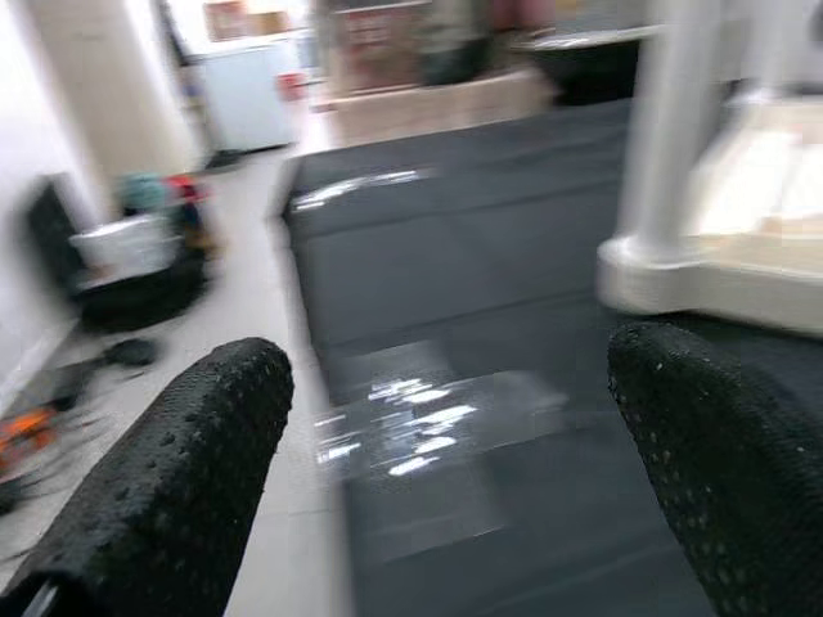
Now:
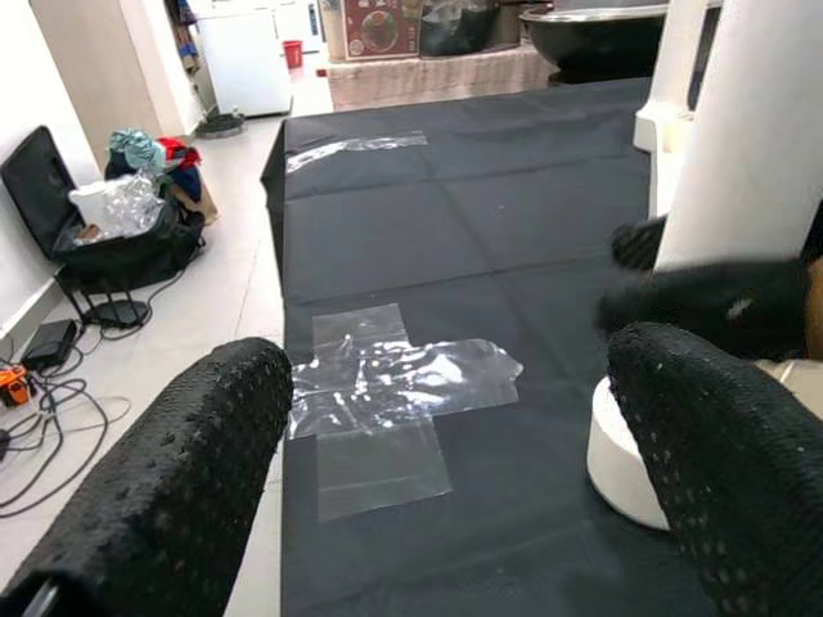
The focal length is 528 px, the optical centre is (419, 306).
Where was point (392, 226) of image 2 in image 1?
[412, 261]
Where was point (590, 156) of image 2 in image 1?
[598, 180]
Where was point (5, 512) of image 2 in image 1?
hidden
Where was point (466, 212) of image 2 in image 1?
[482, 244]
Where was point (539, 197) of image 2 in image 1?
[552, 224]
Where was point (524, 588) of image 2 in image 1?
out of view
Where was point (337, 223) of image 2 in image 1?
[357, 260]
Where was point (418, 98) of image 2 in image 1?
[420, 128]
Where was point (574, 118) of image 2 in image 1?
[577, 143]
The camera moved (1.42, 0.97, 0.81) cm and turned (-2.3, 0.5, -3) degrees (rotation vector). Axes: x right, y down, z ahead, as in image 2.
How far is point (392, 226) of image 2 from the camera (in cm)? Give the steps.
Same point in image 1: (412, 261)
Lens distortion: small
Corrected for the turn = (412, 261) rotated by (2.3, -0.5, 3) degrees = (410, 239)
Shift in x = 410 - 392 = 18 px
Pixels from centre = 410 - 419 = -9 px
Depth = (focal length * move right - pixels from centre * move ahead) / shift = (528 * 1.42 - (-9) * 0.81) / 18 = (749.76 - (-7.29)) / 18 = 757.05 / 18 = 42.1 cm
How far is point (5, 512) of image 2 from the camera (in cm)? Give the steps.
Same point in image 1: hidden, so can't triangulate
Estimated depth: about 106.9 cm
